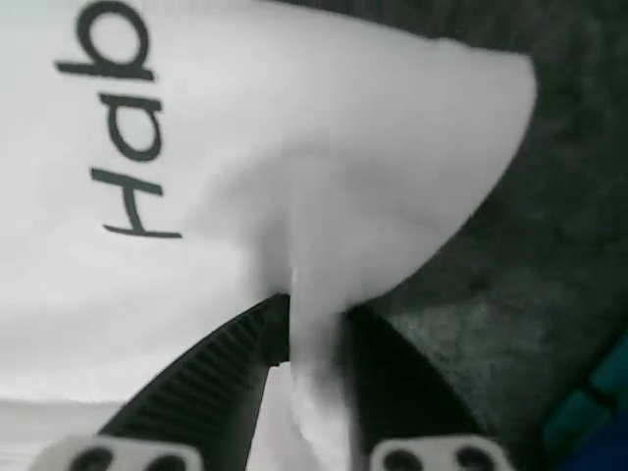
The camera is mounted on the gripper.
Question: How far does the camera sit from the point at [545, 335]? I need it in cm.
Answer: 12.9 centimetres

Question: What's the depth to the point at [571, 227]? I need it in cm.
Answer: 11.2 centimetres

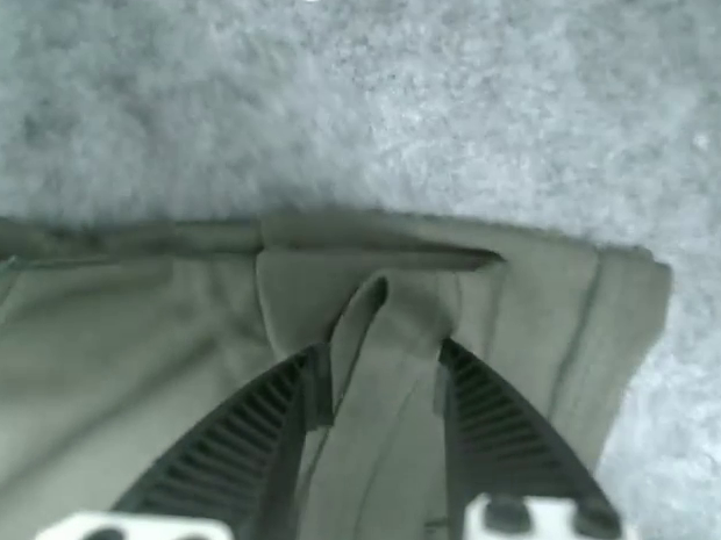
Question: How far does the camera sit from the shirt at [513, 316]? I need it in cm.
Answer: 13.1 centimetres

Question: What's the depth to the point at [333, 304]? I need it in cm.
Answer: 13.1 centimetres

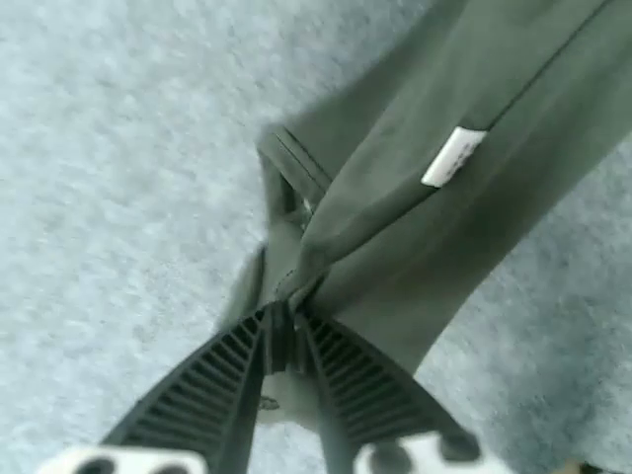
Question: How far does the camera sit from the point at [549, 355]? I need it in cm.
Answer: 23.3 centimetres

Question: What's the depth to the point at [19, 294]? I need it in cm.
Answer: 31.7 centimetres

